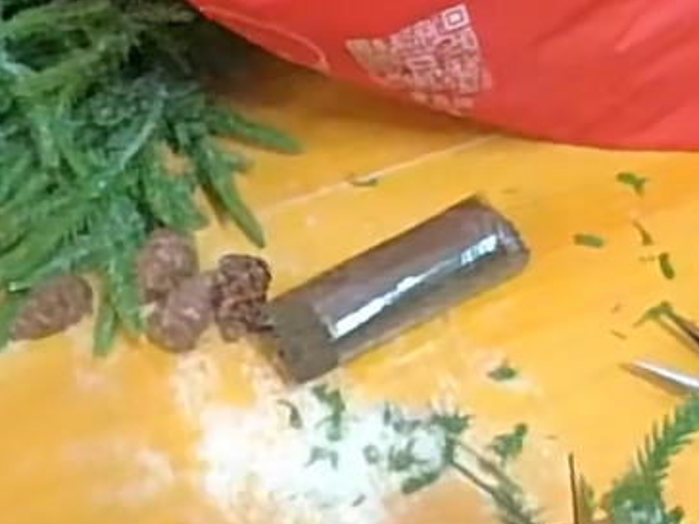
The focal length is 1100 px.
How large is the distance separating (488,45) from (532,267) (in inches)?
4.03

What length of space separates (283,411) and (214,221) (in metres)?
0.105

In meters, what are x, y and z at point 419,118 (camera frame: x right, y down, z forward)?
(0.034, -0.069, 0.531)

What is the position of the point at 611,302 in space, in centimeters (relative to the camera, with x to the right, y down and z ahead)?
(11.1, 1.7, 46.4)

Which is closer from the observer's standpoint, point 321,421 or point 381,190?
point 321,421

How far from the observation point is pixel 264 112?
21.05 inches

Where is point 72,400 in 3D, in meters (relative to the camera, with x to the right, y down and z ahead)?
(-0.115, 0.057, 0.463)

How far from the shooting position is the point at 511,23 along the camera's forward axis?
1.423ft

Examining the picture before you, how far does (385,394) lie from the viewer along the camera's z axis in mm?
448

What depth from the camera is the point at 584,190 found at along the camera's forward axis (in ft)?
1.646

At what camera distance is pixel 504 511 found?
1.363ft

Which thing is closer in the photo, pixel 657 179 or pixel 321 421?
pixel 321 421

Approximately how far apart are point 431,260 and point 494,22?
99 mm

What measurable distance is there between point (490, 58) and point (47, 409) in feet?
0.761

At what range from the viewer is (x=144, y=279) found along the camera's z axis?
47.0 centimetres

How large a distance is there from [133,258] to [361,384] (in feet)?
0.367

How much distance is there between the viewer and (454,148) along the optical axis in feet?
1.714

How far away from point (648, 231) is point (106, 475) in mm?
251

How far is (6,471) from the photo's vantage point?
0.447 m

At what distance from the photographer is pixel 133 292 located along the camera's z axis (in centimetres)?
47.2

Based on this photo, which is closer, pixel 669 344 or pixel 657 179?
pixel 669 344
